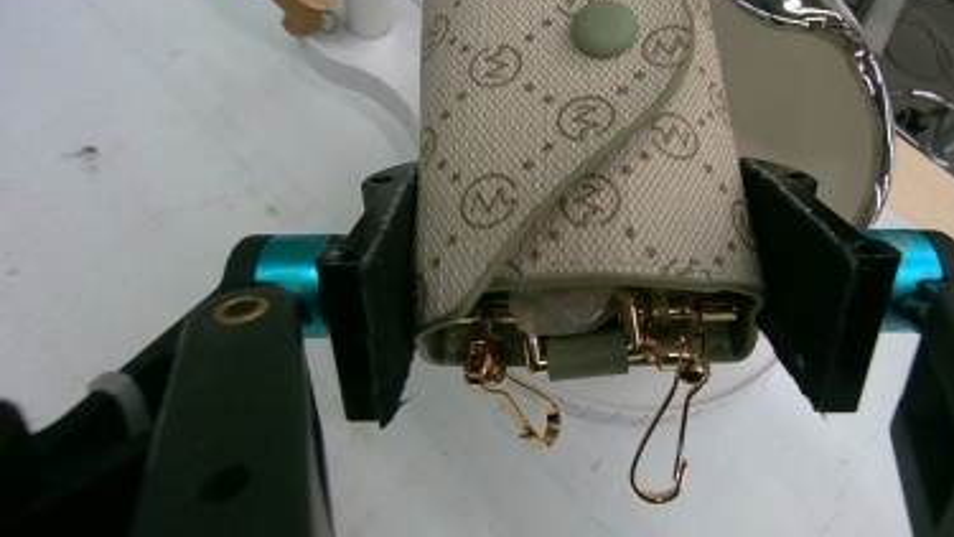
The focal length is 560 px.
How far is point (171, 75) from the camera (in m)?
0.237
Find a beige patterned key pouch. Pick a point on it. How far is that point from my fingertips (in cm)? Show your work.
Where the fingertips would meet: at (582, 263), depth ~ 11.2 cm
Beige patterned key pouch: at (581, 199), depth ~ 8.8 cm
Forward = object depth - fingertip depth = 8.8 - 11.2 = -2.4 cm
Right of the fingertips ~ -0.2 cm
Down from the fingertips ~ -1.1 cm
Straight-line distance = sqrt(forward**2 + right**2 + down**2) = sqrt((-2.4)**2 + (-0.2)**2 + (-1.1)**2) = 2.6 cm
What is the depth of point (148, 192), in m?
0.210
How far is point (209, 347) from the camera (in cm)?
6.4
